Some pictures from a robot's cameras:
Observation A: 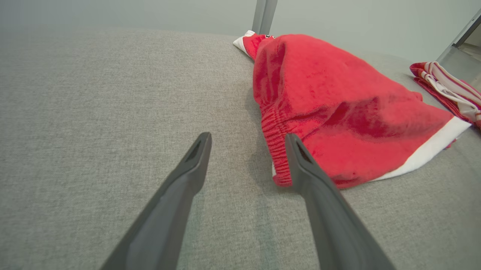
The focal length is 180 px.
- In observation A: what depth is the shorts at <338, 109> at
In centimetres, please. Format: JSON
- {"estimate_cm": 15}
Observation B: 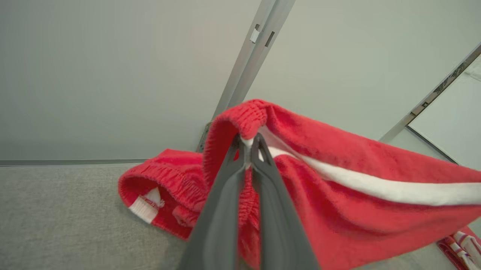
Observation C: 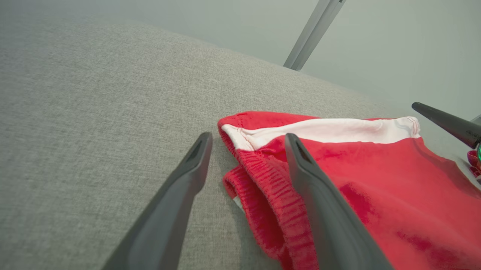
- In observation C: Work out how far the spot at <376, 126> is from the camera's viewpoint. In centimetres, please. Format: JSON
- {"estimate_cm": 22}
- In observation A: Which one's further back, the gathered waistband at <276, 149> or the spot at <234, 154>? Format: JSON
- {"estimate": "spot at <234, 154>"}
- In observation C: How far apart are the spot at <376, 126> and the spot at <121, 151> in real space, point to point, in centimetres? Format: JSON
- {"estimate_cm": 26}
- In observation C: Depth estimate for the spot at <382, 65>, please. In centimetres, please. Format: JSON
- {"estimate_cm": 64}
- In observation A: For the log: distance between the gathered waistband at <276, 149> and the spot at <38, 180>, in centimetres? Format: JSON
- {"estimate_cm": 17}
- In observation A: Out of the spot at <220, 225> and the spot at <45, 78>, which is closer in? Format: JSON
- {"estimate": "spot at <220, 225>"}
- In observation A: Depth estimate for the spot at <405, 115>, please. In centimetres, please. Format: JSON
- {"estimate_cm": 17}
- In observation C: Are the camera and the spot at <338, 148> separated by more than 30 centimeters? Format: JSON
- {"estimate": false}
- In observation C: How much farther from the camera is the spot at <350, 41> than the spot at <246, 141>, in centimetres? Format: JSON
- {"estimate_cm": 45}
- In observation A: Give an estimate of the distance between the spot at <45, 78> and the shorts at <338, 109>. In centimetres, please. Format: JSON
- {"estimate_cm": 29}
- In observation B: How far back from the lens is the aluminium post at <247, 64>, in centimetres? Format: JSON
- {"estimate_cm": 43}
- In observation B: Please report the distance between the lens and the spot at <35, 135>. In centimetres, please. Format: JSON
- {"estimate_cm": 35}
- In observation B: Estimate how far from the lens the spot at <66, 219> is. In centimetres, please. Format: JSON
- {"estimate_cm": 13}
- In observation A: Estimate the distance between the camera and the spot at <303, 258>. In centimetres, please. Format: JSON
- {"estimate_cm": 12}
